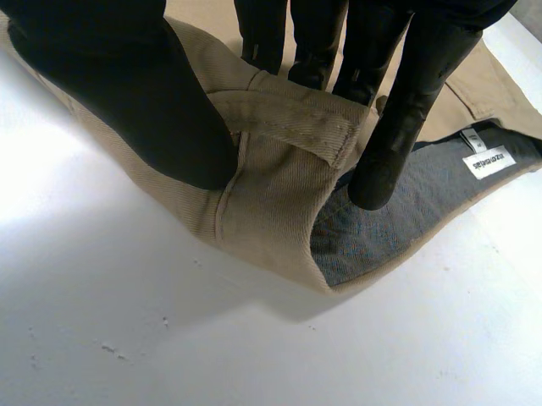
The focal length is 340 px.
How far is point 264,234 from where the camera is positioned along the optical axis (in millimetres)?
96

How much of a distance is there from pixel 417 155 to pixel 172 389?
169 mm

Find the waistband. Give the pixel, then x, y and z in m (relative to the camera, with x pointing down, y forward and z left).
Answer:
(280, 128), at (-0.020, 0.093, -0.004)

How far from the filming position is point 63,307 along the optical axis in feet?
0.31

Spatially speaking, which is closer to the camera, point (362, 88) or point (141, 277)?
point (141, 277)

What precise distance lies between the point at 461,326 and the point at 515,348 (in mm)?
32

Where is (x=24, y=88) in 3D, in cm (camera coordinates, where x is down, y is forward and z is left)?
(-4.0, 11.9, 8.8)

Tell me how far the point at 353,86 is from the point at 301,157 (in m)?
0.06

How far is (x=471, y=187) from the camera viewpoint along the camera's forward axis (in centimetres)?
19.5

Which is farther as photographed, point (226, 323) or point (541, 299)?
point (541, 299)

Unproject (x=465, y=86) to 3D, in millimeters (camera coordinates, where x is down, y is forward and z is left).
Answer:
(-81, 234, -140)

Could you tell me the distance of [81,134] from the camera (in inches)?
4.63

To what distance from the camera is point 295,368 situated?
0.357 ft

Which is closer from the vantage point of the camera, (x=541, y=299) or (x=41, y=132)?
(x=41, y=132)

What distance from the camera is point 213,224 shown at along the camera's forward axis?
103 millimetres

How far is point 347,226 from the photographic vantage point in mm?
142

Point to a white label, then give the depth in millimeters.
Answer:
(489, 161), 223 millimeters

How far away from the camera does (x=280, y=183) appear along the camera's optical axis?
93 mm

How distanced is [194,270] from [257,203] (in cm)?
3.4
